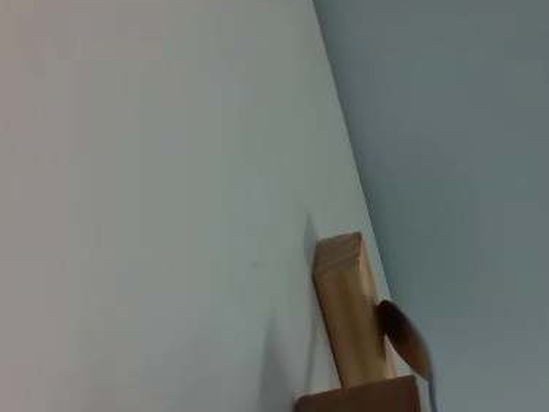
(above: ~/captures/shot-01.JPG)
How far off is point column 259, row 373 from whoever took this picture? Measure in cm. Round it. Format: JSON {"result_cm": 18}
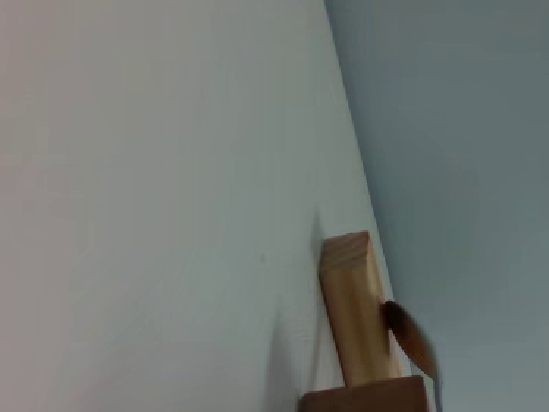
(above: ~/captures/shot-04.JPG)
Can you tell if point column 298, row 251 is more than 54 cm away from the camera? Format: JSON {"result": false}
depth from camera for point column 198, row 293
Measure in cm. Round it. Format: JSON {"result_cm": 15}
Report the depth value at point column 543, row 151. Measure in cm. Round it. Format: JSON {"result_cm": 48}
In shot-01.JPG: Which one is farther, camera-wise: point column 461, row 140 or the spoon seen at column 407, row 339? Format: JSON {"result": "point column 461, row 140"}
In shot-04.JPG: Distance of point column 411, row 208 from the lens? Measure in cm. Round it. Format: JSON {"result_cm": 50}
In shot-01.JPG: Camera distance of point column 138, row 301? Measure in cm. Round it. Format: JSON {"result_cm": 13}
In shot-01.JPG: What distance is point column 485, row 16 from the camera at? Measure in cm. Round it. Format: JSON {"result_cm": 45}
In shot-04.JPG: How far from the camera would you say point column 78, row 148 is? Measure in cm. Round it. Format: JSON {"result_cm": 11}
